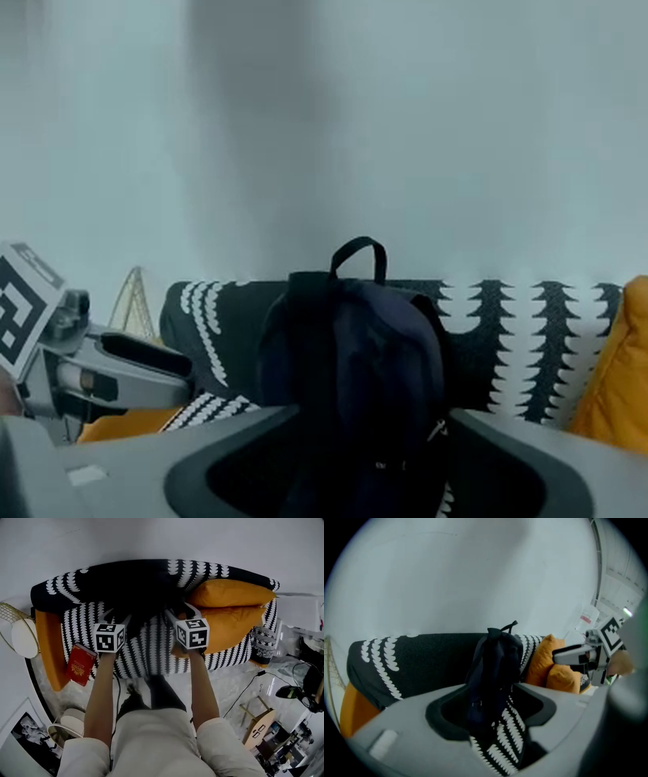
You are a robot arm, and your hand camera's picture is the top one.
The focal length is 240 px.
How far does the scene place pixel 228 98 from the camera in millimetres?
276

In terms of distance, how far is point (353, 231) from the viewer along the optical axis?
0.293 metres

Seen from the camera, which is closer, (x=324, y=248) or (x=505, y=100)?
(x=505, y=100)

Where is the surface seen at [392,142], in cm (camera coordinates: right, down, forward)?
(6.1, -11.3, 21.8)

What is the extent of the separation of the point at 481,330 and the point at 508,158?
0.179 meters

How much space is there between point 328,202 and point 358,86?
12.6 centimetres

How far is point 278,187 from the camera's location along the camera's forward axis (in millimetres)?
310

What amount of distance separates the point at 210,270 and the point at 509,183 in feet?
1.592

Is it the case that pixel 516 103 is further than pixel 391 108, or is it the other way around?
pixel 391 108

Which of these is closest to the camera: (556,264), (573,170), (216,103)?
(573,170)

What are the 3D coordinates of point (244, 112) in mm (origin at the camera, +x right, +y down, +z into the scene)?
(-100, -174, 277)

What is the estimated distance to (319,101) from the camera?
9.12 inches

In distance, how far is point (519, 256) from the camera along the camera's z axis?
0.198 meters

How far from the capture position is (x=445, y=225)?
0.759ft

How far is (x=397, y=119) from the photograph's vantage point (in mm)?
205

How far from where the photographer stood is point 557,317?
0.556 ft

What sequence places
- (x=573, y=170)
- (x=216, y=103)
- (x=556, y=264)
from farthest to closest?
(x=216, y=103)
(x=556, y=264)
(x=573, y=170)

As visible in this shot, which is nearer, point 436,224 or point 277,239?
point 436,224

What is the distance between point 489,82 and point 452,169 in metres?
0.082

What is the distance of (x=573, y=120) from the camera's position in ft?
0.399

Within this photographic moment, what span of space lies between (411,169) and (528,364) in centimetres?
24.5

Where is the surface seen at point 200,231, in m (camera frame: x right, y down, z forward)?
(-0.217, -0.052, 0.424)

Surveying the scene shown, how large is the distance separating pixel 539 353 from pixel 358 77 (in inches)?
13.20
